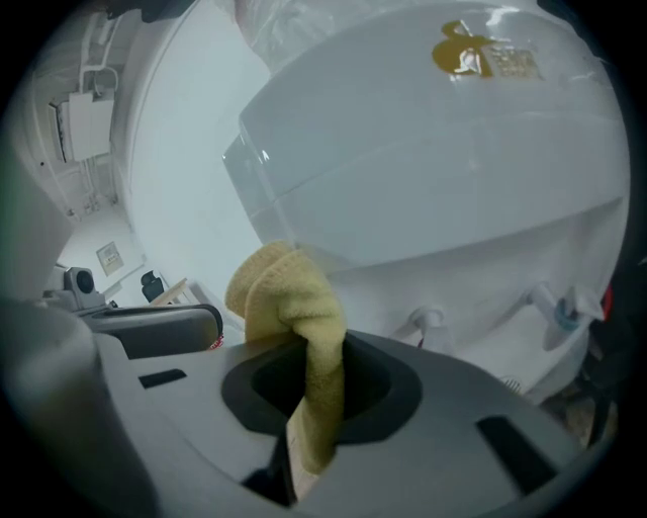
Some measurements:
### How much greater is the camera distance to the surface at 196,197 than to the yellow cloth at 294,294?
0.417 m

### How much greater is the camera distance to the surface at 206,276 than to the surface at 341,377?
0.725 m

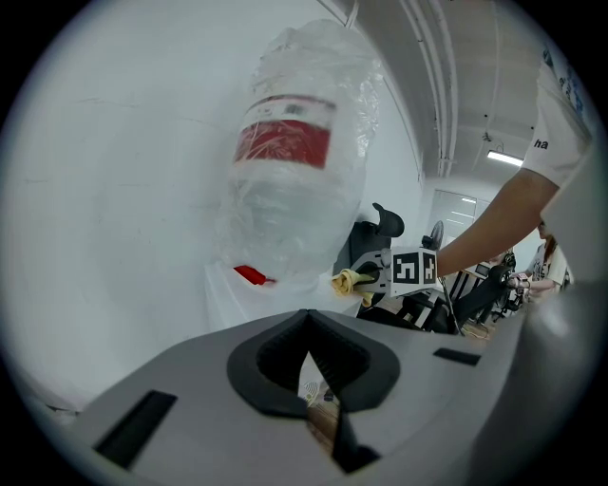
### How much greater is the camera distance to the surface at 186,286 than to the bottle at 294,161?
0.127 m

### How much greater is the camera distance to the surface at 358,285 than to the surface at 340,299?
0.049 m

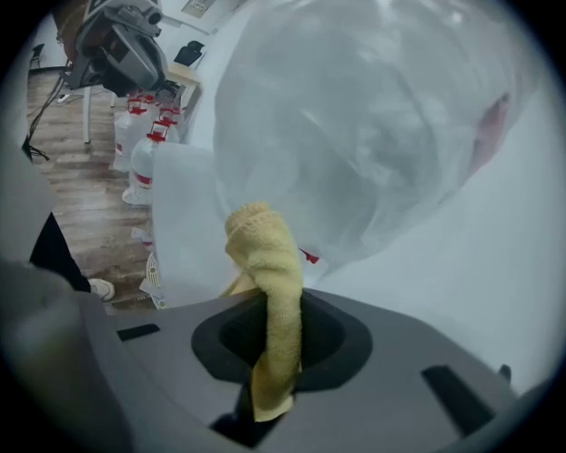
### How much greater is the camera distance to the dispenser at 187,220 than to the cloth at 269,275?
0.024 m

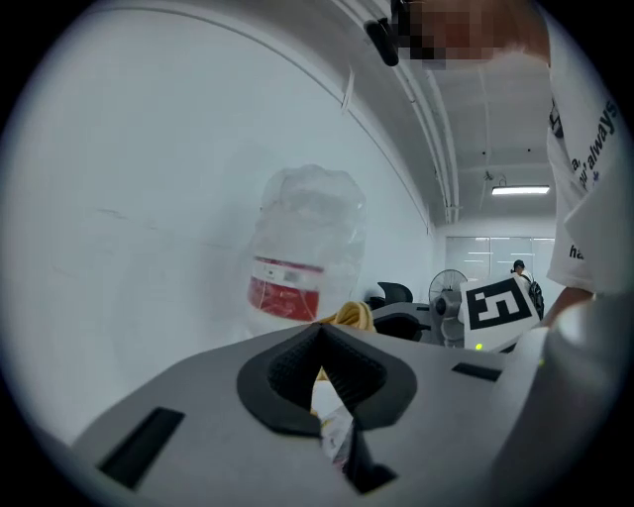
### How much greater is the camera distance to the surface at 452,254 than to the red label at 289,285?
2.636 m

